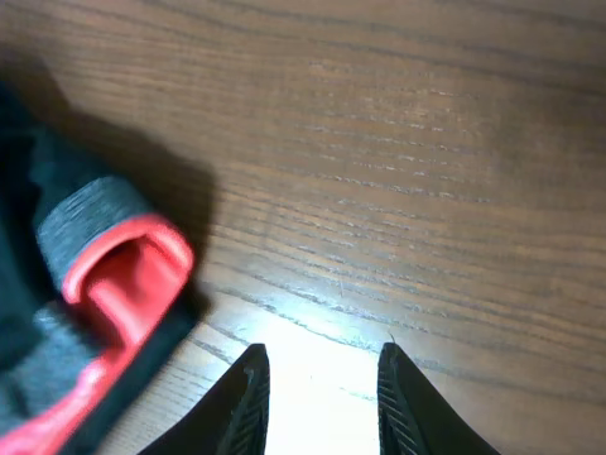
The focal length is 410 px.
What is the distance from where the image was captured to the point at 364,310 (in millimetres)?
213

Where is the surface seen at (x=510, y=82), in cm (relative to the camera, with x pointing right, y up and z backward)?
(9.6, 6.7, -18.4)

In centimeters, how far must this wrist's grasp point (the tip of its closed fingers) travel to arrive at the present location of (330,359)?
13.2

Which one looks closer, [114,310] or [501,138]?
[501,138]

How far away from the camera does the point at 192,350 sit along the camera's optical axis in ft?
0.825

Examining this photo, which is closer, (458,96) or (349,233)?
(458,96)

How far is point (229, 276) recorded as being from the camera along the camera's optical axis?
0.240 meters

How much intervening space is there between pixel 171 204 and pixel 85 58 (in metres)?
0.113

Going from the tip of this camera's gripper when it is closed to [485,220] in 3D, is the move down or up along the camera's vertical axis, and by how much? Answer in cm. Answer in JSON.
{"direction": "up", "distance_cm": 3.8}

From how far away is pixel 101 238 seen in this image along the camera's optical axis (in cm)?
21.3

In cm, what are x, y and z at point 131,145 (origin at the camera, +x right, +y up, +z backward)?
(-10.6, 5.1, -25.9)

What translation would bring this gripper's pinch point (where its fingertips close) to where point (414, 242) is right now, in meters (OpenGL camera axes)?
(0.051, 0.027, -0.108)

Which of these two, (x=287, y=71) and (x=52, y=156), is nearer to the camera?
(x=287, y=71)

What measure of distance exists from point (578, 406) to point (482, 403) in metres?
0.042

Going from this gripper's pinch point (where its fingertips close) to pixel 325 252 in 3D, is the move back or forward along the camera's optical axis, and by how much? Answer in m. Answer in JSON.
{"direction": "forward", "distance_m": 0.124}

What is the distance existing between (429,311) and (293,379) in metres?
0.086

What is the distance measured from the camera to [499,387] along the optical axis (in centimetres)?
19.2

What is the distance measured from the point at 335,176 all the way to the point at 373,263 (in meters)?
0.050

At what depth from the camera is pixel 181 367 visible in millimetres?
255

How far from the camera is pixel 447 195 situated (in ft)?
0.644

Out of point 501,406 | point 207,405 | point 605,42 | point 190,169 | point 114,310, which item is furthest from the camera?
point 190,169

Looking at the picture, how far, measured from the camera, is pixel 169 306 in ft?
0.784

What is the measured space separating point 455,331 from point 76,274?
0.193m

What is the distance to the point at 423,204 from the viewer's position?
7.88 inches

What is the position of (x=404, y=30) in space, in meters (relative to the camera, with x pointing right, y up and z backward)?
(0.050, 0.097, -0.199)

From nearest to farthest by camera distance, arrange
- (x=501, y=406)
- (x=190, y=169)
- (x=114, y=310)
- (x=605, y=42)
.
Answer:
(x=605, y=42) < (x=501, y=406) < (x=114, y=310) < (x=190, y=169)

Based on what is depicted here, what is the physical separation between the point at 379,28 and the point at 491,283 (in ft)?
0.452
